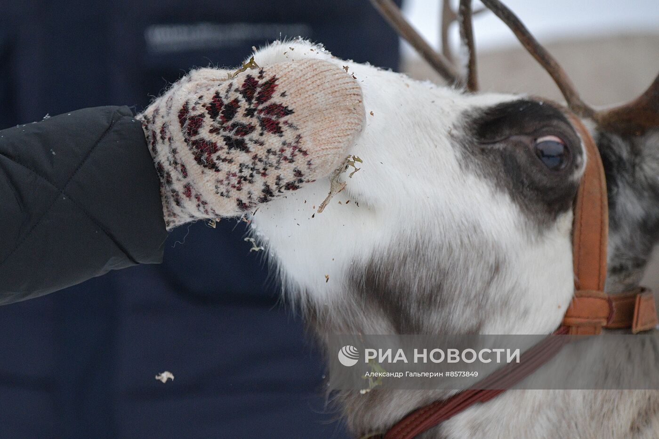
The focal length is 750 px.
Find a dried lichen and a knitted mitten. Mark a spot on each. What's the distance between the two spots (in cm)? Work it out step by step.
Dried lichen: pixel (335, 181), depth ≈ 62.4 cm
Knitted mitten: pixel (248, 134), depth ≈ 60.1 cm
Offset in the image plane ≈ 7.9 cm
Depth offset = 62.4 - 60.1 = 2.3 cm
Straight-line distance = √(offset in the image plane² + depth offset²) = √(7.9² + 2.3²) = 8.2 cm
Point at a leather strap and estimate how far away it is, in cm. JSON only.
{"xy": [479, 389], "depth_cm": 71.7}
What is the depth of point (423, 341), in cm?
71.7
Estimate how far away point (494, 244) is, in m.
0.70
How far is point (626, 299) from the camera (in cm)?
74.1
